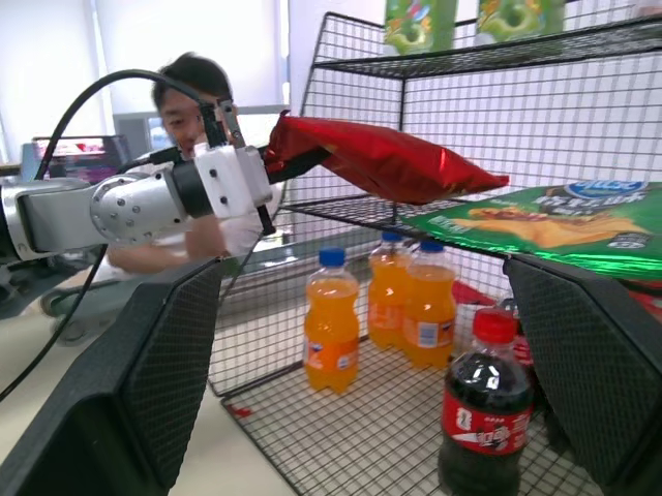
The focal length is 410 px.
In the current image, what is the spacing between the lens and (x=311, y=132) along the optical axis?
0.285m

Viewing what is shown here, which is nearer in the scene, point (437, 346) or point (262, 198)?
point (262, 198)

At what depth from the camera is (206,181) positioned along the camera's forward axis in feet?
0.927

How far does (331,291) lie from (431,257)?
14.0cm

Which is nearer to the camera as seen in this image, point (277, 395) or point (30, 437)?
point (30, 437)

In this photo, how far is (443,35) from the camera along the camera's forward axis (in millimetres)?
422

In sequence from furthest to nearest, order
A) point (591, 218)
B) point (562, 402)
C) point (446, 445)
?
point (446, 445) > point (591, 218) > point (562, 402)

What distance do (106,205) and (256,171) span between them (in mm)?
117

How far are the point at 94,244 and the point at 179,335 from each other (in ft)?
0.942

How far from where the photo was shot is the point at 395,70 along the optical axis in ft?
1.557

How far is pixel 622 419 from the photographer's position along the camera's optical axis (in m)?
0.063

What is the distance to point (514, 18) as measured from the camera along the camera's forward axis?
37.8 centimetres

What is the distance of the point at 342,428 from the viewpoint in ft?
1.316

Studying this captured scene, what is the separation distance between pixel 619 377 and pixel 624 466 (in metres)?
0.014

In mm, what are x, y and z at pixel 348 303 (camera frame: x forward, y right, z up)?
(435, 24, -59)

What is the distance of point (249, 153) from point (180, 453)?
0.243m

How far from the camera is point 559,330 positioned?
0.080 meters

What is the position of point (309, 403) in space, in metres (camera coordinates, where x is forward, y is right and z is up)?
(0.439, -0.017, -0.168)

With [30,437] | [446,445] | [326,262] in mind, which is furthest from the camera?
[326,262]

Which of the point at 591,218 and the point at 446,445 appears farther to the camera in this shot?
the point at 446,445

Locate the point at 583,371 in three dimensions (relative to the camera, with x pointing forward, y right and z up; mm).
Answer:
(72, 46, -22)

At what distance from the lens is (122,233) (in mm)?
311

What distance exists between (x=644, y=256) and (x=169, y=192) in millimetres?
298
